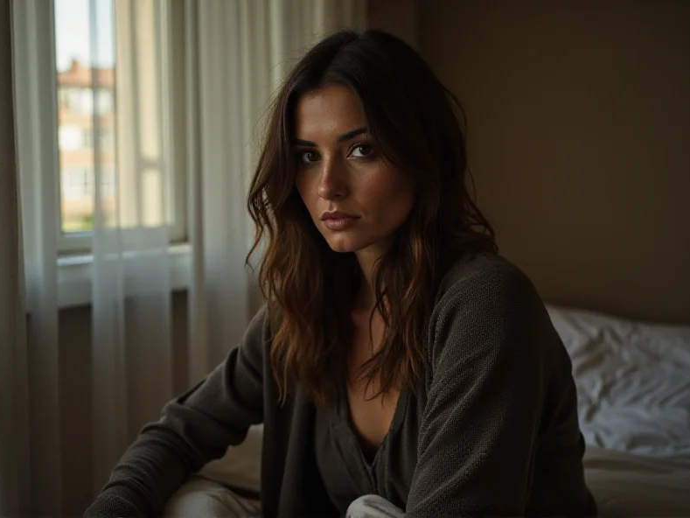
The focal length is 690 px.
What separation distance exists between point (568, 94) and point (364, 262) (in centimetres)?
159

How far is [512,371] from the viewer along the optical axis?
31.5 inches

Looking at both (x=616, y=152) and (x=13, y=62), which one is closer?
(x=13, y=62)

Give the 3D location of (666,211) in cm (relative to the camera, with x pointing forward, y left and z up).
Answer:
(224, -104, 15)

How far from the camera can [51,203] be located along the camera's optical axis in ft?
4.67

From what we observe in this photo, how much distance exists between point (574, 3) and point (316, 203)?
1715mm

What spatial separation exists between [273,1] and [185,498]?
4.89ft

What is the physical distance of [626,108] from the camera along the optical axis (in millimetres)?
2281

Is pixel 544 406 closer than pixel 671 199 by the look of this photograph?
Yes

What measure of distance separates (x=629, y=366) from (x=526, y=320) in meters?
1.20

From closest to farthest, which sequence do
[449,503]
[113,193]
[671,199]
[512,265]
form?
[449,503], [512,265], [113,193], [671,199]

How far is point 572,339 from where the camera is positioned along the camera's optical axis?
2018mm

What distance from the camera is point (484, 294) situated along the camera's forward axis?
853 millimetres

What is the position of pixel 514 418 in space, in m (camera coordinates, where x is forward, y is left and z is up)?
(0.79, -0.19, -0.18)

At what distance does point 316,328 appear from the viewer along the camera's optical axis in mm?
1126

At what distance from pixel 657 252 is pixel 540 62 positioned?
76 centimetres

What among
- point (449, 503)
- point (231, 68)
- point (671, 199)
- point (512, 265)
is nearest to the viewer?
point (449, 503)

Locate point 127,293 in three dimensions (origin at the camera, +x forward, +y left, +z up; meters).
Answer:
(1.65, 0.52, -0.08)

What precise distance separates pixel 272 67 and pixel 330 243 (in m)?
1.15

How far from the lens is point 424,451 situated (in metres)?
0.83

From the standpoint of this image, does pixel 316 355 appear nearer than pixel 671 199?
Yes

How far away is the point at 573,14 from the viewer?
7.66ft

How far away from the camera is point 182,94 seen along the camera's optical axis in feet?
5.91
